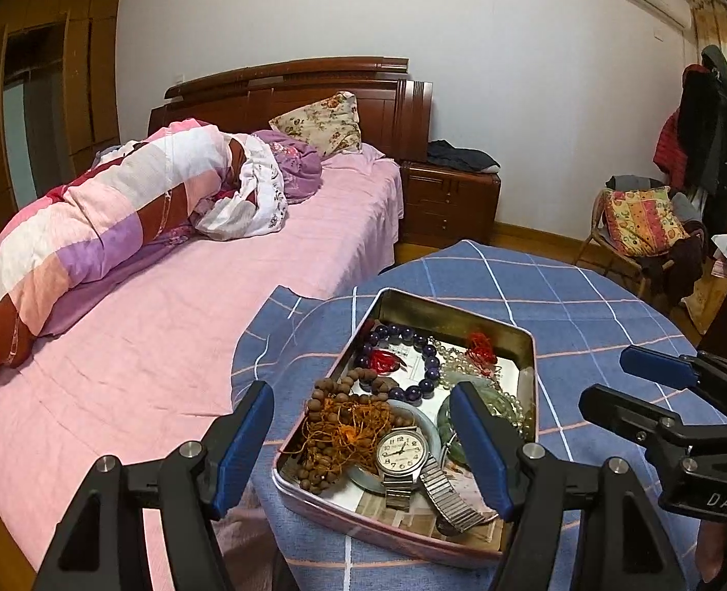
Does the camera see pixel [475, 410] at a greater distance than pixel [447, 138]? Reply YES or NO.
NO.
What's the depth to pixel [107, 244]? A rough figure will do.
Approx. 537 mm.
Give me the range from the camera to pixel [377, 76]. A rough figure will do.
Approx. 1502 mm.
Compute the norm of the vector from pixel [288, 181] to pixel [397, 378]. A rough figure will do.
Approx. 915 mm.
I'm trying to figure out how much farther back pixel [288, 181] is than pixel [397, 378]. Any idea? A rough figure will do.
Approx. 742 mm.
